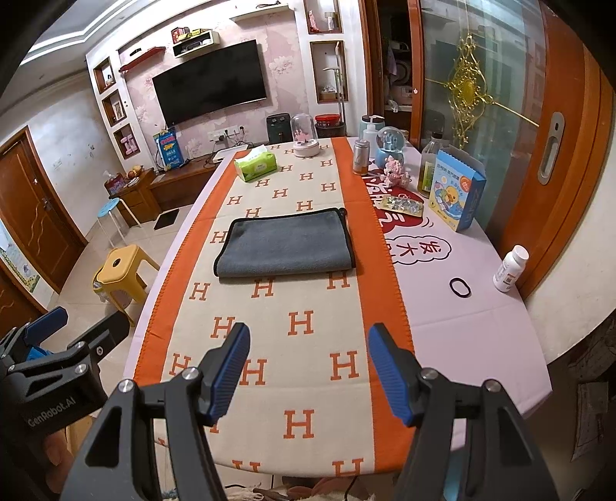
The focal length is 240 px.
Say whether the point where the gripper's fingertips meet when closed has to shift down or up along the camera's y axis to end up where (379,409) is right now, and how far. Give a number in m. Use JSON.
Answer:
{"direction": "down", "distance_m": 0.178}

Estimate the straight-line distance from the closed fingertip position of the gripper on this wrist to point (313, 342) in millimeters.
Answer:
269

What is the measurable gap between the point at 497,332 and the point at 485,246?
0.786 feet

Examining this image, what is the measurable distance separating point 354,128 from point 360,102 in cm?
28.1

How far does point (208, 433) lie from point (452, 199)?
70.1 centimetres

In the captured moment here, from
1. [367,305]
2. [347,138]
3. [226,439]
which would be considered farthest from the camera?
[347,138]

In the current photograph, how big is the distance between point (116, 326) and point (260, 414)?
279mm

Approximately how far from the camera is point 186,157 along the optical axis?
7.155 feet

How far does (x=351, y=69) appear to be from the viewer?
150.3 cm

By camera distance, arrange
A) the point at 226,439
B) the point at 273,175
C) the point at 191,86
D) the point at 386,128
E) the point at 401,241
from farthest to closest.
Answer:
the point at 191,86 > the point at 273,175 > the point at 386,128 > the point at 401,241 > the point at 226,439

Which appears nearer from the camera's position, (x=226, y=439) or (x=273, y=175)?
(x=226, y=439)

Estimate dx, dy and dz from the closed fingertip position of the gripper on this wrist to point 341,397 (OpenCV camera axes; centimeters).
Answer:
(4.7, 16.3, 18.5)

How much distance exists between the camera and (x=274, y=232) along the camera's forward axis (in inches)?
22.21

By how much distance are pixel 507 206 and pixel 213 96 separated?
236.4 cm

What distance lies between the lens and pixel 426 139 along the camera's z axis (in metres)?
0.81

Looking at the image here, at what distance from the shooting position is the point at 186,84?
4.967 ft

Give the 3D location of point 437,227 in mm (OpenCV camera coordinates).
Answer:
(327, -96, 534)

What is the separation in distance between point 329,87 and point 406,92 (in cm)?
71.8

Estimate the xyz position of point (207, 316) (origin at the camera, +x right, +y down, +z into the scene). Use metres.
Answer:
(-0.205, 0.105, 0.436)

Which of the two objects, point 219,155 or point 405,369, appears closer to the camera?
point 405,369

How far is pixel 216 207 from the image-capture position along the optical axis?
700 mm

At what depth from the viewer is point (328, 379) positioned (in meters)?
0.34

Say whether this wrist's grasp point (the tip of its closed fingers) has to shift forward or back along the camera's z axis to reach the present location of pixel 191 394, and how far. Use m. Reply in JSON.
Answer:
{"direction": "back", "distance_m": 0.061}

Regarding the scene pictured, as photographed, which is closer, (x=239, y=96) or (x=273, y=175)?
(x=273, y=175)

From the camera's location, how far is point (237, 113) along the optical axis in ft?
6.21

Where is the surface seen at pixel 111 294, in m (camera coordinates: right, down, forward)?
(-1.261, 0.188, 1.104)

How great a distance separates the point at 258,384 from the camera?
340mm
